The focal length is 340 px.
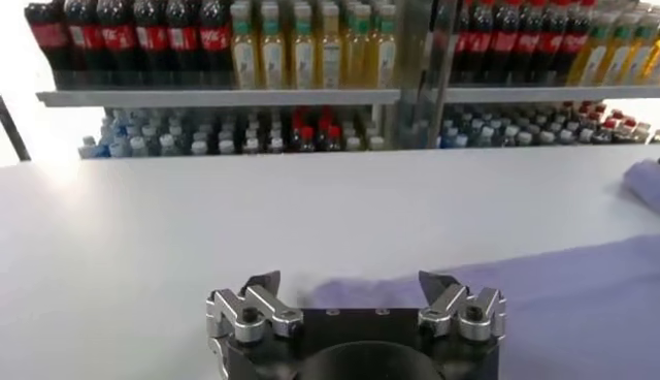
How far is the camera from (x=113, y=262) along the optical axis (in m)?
0.256

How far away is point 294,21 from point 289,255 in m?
0.736

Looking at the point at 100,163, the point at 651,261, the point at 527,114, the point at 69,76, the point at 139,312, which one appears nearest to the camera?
the point at 139,312

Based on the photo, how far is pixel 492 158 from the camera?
42.5 cm

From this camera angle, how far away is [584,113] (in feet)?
3.858

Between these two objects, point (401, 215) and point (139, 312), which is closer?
point (139, 312)

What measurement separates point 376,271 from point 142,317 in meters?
0.164

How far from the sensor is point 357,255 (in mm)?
274

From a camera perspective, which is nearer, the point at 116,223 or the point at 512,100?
the point at 116,223

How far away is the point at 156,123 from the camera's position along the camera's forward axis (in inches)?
39.22

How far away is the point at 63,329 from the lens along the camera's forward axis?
0.687 feet

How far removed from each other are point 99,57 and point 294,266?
82.5 cm

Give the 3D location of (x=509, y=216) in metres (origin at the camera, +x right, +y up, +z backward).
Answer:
(0.174, -0.020, -0.327)

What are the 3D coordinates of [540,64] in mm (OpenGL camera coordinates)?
(602, 372, -962)

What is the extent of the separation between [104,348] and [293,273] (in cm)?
12.5

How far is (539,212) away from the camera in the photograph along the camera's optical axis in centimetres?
33.4

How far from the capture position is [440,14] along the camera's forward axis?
0.737 metres

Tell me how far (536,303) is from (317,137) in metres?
0.823

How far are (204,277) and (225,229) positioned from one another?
54 mm

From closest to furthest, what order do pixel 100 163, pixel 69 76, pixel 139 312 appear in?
pixel 139 312
pixel 100 163
pixel 69 76

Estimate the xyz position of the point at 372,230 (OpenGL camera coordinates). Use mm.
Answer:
(38, -31, -301)

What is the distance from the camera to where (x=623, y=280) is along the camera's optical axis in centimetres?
26.3

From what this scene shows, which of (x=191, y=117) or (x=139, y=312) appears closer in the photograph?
(x=139, y=312)
